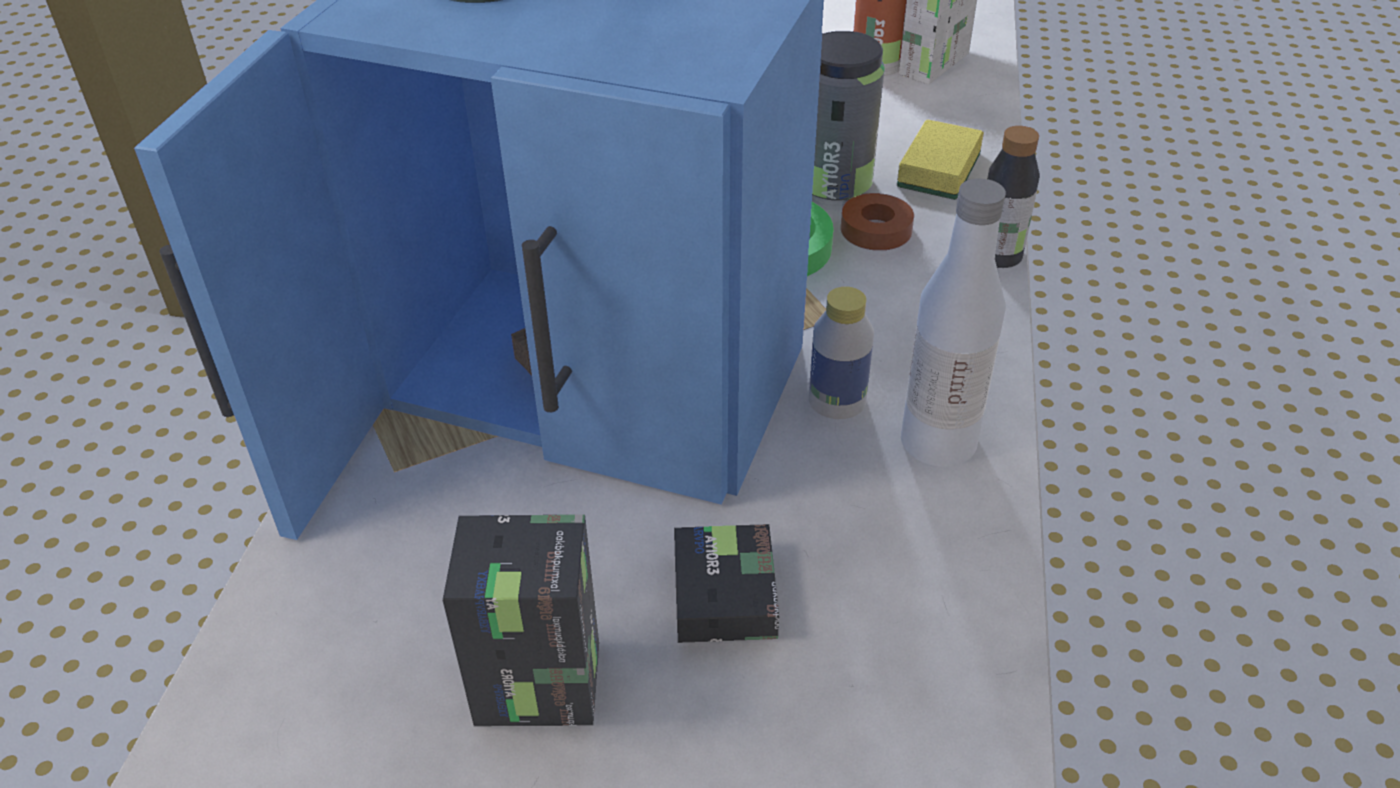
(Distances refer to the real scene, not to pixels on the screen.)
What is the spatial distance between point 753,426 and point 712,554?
0.120 m

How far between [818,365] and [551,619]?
1.132 feet

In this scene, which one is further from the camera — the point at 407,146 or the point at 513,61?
the point at 407,146

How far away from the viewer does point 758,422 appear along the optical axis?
0.929 m

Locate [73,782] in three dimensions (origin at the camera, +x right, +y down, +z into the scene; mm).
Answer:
(-851, 527, 1645)

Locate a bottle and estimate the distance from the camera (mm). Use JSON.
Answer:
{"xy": [1018, 189], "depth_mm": 1061}

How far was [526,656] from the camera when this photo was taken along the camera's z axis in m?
0.719

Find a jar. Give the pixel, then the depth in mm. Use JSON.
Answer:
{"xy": [847, 114], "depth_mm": 1132}

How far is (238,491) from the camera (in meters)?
2.037

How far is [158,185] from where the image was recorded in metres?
0.678

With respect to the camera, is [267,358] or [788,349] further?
[788,349]

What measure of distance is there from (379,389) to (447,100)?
236 mm

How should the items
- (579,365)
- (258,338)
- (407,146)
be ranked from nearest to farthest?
(258,338) < (579,365) < (407,146)

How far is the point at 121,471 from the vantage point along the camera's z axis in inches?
81.66

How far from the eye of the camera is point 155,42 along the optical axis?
6.967ft

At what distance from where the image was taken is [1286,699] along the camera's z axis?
1722mm

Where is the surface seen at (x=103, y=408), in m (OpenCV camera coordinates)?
(-1.079, 0.026, 2.191)

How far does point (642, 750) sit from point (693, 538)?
0.155 meters

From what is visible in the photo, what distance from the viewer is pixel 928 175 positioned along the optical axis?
1.196m
